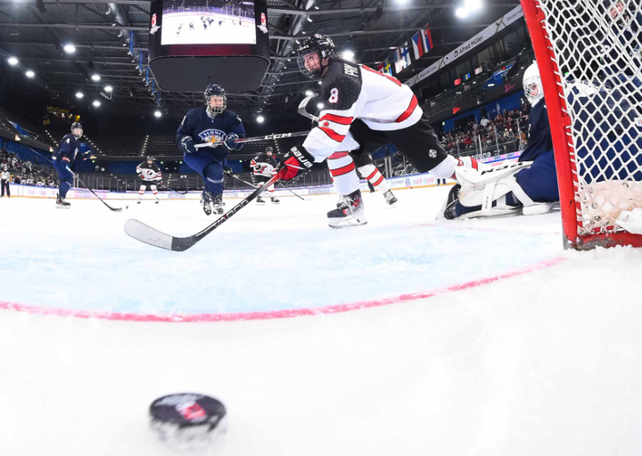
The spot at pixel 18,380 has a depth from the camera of 1.01 m.
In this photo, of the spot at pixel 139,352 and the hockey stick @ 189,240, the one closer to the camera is the spot at pixel 139,352.
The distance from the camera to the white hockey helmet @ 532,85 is 3.02 m.
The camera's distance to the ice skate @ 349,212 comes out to 3.33 m.
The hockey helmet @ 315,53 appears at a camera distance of 2.73 m.
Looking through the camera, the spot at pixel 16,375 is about 1.02 m away.
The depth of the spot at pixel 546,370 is 1.02 m.
